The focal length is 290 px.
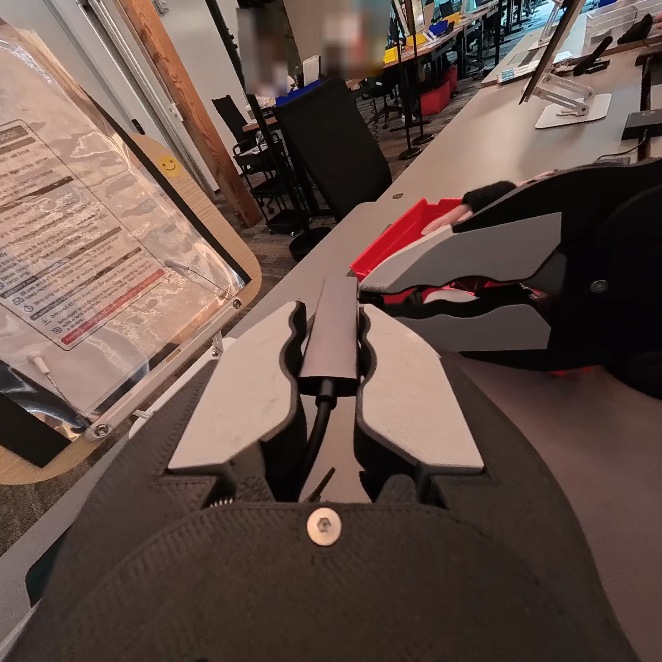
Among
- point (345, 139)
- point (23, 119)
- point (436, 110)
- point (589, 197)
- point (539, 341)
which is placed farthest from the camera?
point (436, 110)

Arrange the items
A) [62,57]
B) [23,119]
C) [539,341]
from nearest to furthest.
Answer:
[539,341], [23,119], [62,57]

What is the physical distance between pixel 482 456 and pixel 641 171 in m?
0.122

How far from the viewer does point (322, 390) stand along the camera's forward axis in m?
0.099

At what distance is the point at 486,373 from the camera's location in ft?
1.158

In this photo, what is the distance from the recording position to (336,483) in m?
0.318

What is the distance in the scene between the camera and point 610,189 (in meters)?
0.107

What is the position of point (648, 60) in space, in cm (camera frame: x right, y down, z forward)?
(105.3, -89.4, 92.8)

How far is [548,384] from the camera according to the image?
32.1 centimetres

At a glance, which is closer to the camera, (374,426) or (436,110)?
(374,426)

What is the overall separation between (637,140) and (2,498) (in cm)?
283.6

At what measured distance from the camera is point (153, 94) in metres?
3.555

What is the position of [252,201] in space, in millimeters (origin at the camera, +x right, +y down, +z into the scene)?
(-819, -1354, 3003)

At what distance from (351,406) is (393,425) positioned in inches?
12.48

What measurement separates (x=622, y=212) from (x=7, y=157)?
442 millimetres

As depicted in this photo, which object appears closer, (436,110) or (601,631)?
(601,631)

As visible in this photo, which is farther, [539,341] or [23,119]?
[23,119]

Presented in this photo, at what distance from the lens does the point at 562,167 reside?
2.241 ft

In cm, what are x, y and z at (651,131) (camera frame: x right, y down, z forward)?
(73.9, -46.0, 64.9)

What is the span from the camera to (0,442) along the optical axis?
25.6 centimetres

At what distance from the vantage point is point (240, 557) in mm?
47

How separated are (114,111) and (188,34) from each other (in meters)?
1.880

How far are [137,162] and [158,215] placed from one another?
2.30 inches
